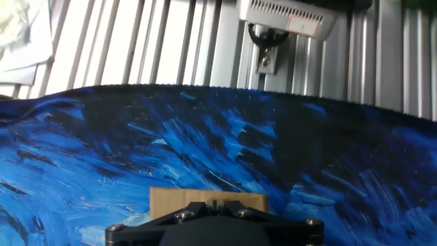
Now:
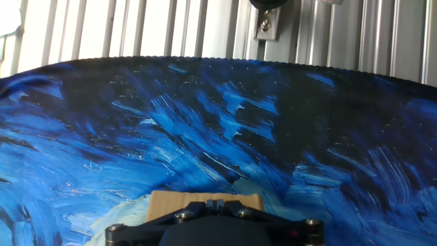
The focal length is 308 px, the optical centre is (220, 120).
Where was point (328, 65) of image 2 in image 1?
[320, 95]
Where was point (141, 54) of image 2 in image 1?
[157, 82]
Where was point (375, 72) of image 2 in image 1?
[362, 102]
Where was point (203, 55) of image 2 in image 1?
[211, 84]
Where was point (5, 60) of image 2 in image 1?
[35, 85]
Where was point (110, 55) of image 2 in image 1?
[129, 82]
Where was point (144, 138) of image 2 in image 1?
[155, 156]
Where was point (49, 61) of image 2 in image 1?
[74, 86]
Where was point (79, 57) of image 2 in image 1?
[101, 83]
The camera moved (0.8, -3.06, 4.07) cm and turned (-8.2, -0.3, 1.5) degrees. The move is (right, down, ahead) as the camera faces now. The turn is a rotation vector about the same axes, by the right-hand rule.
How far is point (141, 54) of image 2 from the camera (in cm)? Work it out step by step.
Same point in image 1: (157, 82)
Lens distortion: small
With the camera's turn undone = (157, 82) rotated by (8.2, 0.3, -1.5) degrees = (155, 38)
Disparity in y = 38 - 54 = -16 px
Pixels from centre = 38 - 120 = -82 px
Depth = (focal length * move down - pixels from centre * move ahead) / disparity = (308 * (-3.06) - (-82) * 4.07) / (-16) = (-942.48 - (-333.74)) / (-16) = -608.74 / (-16) = 38.0 cm
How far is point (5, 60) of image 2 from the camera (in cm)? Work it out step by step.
Same point in image 1: (35, 85)
Lens distortion: small
With the camera's turn undone = (35, 85) rotated by (8.2, 0.3, -1.5) degrees = (31, 45)
Disparity in x = 31 - 5 = 26 px
Pixels from centre = 31 - 220 = -189 px
Depth = (focal length * move right - pixels from centre * move ahead) / disparity = (308 * 0.8 - (-189) * 4.07) / 26 = (246.4 - (-769.23)) / 26 = 1015.63 / 26 = 39.1 cm
